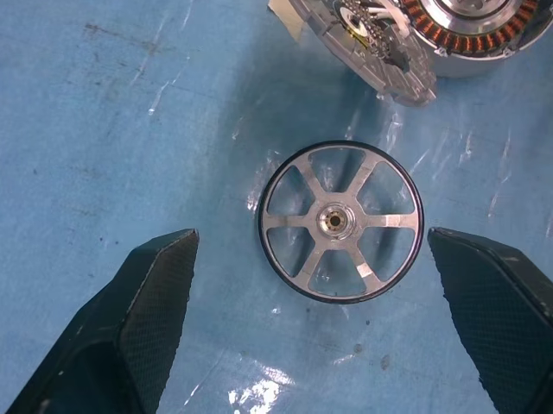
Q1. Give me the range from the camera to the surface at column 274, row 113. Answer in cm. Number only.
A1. 20.2

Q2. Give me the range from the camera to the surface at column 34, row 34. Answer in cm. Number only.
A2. 20.6

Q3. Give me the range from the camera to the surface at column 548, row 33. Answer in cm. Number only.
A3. 20.8

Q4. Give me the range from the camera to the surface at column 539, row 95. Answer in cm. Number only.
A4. 20.7

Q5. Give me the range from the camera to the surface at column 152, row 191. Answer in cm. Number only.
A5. 20.2

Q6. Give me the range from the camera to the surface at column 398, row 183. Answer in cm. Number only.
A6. 20.3

